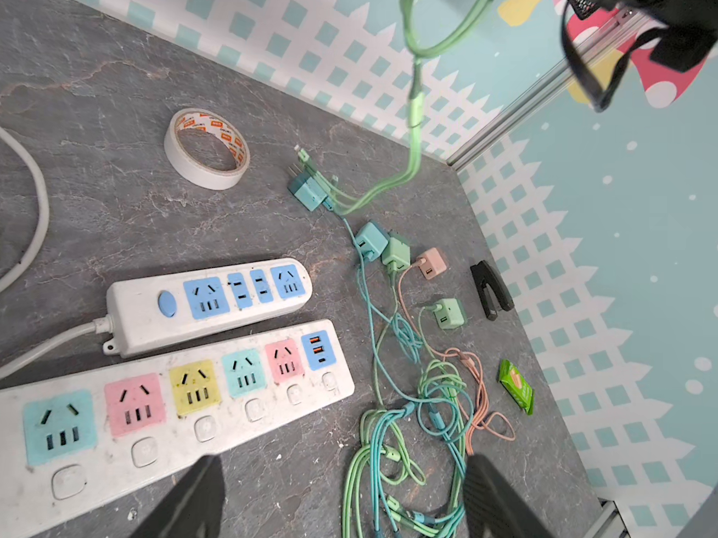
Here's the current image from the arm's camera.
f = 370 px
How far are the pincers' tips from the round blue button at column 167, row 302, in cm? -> About 24.1 centimeters straight-line.
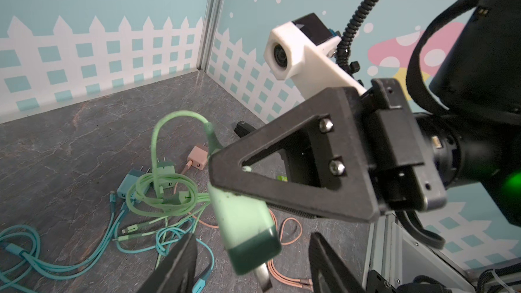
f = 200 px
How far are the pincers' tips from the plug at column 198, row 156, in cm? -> About 35.9 centimeters straight-line.
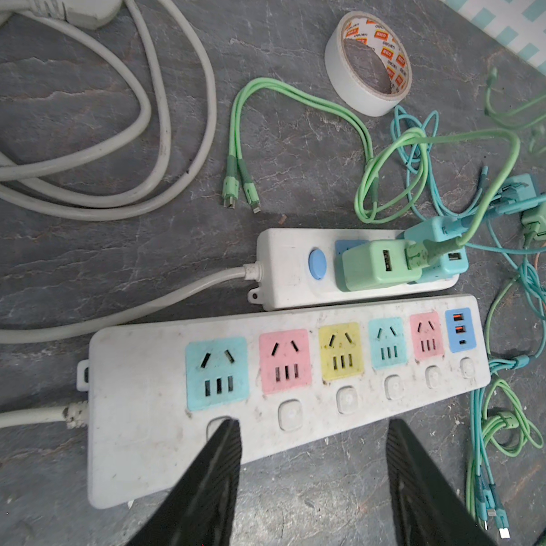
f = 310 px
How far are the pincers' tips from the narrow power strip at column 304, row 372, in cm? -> About 10.0 centimeters straight-line.
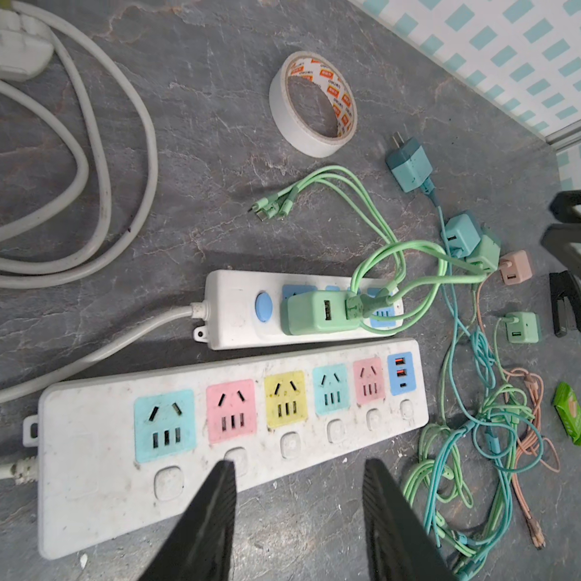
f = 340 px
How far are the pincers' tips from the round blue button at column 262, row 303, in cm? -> About 15.5 centimeters straight-line.
